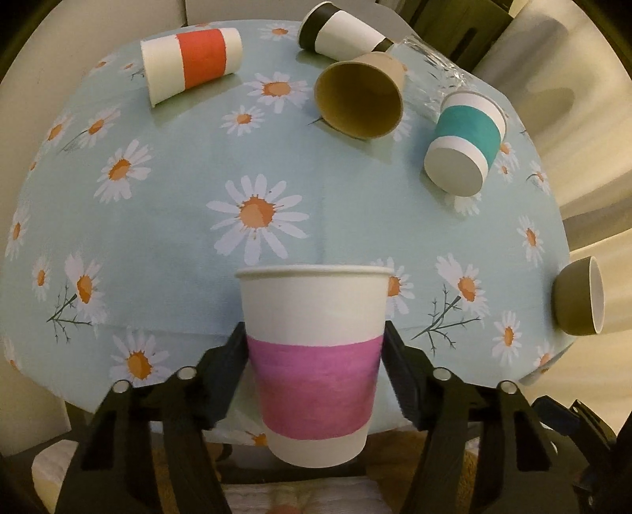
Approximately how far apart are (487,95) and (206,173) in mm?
472

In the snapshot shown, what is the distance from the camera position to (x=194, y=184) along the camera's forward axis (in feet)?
0.50

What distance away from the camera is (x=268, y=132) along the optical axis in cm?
17.3

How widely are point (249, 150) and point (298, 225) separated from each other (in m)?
0.07

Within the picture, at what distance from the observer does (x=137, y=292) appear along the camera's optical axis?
130 millimetres

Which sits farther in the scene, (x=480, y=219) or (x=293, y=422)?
(x=480, y=219)

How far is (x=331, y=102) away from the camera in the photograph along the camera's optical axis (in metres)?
0.17

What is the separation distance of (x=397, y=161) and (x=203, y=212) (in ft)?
0.53

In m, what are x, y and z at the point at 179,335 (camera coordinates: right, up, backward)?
(-0.086, -0.044, -0.131)

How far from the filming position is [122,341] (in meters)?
0.12

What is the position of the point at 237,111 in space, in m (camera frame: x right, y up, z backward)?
(-0.069, 0.132, -0.173)

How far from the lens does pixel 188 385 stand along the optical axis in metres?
0.07

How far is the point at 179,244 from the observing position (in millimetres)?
143

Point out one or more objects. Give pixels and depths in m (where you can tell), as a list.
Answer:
- pink-banded cup (313, 363): 0.081 m
- clear glass (439, 65)
- table (166, 245): 0.141 m

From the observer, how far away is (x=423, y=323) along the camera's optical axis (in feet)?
0.53

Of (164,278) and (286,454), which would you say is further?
(164,278)

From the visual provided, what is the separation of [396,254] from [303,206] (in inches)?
2.91
